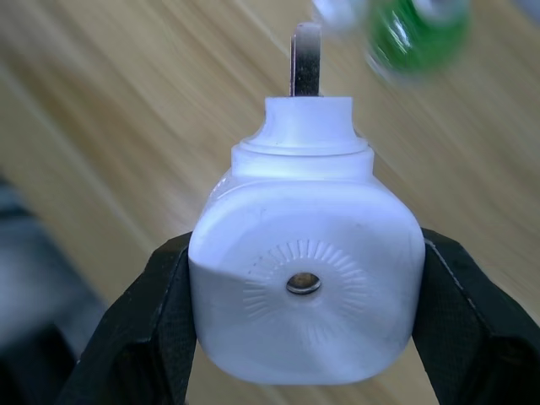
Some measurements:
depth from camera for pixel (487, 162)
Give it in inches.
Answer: about 6.9 in
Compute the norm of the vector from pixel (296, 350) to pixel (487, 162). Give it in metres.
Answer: about 0.155 m
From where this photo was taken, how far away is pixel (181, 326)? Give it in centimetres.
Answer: about 7.3 cm
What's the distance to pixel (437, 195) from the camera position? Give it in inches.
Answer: about 7.1 in
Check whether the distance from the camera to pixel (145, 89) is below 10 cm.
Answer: no
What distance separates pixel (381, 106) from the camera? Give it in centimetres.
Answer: about 18.2 cm
